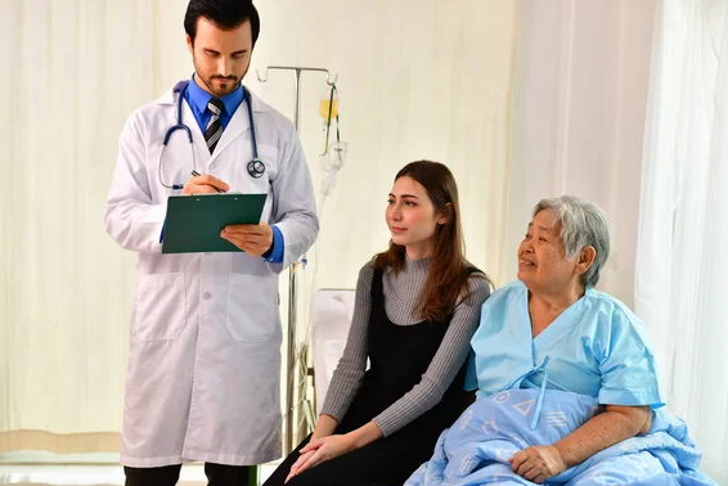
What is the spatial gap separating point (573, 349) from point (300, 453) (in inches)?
28.0

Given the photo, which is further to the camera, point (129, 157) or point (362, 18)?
point (362, 18)

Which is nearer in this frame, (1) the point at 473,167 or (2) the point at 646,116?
(2) the point at 646,116

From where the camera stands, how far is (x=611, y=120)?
3.09 metres

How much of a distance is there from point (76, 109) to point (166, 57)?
429mm

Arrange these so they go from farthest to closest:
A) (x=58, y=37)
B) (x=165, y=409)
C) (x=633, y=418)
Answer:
(x=58, y=37), (x=165, y=409), (x=633, y=418)

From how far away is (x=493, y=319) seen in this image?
211 cm

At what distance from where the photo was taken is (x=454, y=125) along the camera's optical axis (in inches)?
155

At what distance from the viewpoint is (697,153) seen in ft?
8.77

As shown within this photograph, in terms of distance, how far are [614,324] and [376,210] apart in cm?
204

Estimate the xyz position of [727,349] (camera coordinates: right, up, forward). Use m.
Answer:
(1.03, -0.30, 2.50)

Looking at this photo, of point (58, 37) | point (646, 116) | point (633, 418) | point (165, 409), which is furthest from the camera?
point (58, 37)

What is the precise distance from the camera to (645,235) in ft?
9.27

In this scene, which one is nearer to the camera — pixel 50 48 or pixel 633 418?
pixel 633 418

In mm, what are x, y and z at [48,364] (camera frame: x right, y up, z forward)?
(-1320, -508, 3725)

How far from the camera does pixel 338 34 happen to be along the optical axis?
382 cm

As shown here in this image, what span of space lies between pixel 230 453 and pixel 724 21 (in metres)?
1.79

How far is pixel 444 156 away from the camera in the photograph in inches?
155

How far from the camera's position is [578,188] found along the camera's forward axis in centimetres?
313

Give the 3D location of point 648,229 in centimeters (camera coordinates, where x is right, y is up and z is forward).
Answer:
(91, 4, 281)

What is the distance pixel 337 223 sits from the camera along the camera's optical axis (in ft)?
12.8

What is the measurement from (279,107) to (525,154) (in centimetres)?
106

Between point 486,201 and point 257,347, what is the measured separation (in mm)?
1951
